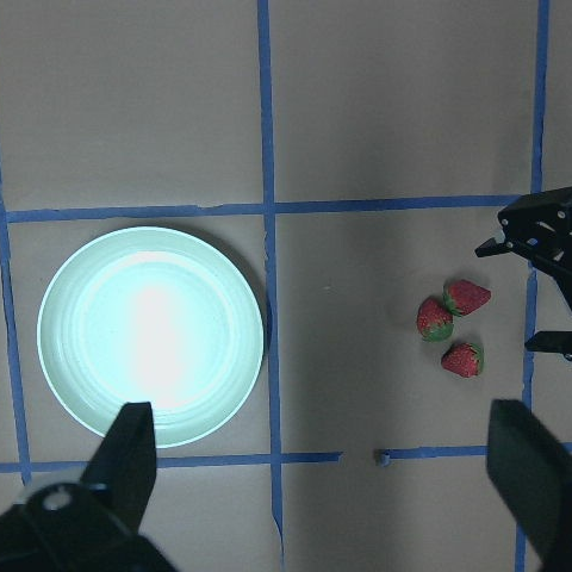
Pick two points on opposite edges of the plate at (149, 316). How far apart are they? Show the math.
True size ≈ 19.6 cm
Edges: (39, 311), (261, 359)
Apparent size = sqrt((261 - 39)^2 + (359 - 311)^2) = 227 px
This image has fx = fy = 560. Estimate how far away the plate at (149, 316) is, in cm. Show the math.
Distance = focal length * true size / apparent size = 560 * 19.6 / 227 = 48.4 cm
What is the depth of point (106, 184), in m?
0.486
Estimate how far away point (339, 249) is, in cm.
50.0
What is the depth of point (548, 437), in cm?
12.1
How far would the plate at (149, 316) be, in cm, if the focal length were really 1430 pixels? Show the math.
Distance = focal length * true size / apparent size = 1430 * 19.6 / 227 = 123.5 cm
